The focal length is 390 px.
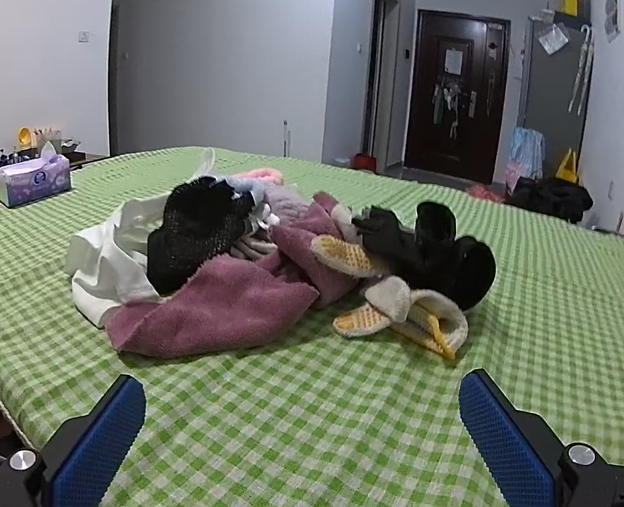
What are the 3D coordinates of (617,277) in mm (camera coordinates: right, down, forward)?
(443, 31, 439)

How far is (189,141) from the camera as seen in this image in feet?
12.040

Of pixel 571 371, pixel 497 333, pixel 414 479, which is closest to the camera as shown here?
pixel 414 479

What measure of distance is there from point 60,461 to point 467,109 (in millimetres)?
5106

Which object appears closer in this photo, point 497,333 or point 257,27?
point 497,333

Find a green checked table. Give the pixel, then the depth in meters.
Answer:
[370, 478], 0.177 meters

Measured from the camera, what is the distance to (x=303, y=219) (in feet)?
1.230

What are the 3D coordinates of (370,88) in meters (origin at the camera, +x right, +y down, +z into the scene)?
(0.593, -1.670, 3.691)

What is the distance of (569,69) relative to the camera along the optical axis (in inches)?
90.20

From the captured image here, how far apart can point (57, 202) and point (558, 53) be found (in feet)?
10.690

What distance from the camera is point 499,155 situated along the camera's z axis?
14.373ft

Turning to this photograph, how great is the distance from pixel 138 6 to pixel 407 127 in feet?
11.917

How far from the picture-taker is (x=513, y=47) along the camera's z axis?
12.534ft

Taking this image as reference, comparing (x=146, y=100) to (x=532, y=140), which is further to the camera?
(x=146, y=100)

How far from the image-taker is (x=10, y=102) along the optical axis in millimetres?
1913

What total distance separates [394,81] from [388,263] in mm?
4426

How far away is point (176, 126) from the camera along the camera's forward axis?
369.2cm

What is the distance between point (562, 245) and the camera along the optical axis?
53.7cm
